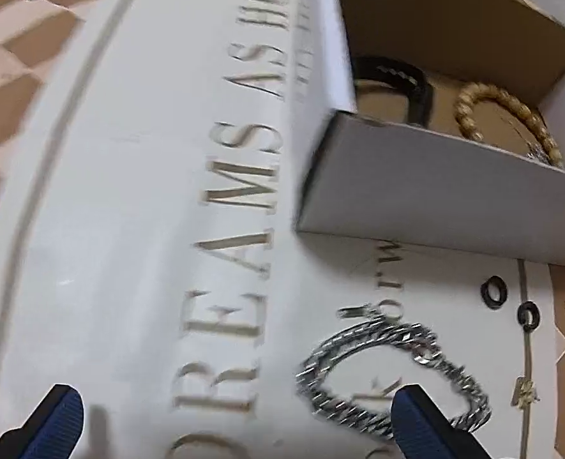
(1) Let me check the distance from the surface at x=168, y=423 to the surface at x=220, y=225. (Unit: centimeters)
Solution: ~7.7 cm
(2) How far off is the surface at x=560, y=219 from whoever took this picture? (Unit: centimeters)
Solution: ~12.7 cm
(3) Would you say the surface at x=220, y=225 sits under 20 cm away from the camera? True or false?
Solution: true
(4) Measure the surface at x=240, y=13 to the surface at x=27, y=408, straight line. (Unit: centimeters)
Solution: ~23.3 cm
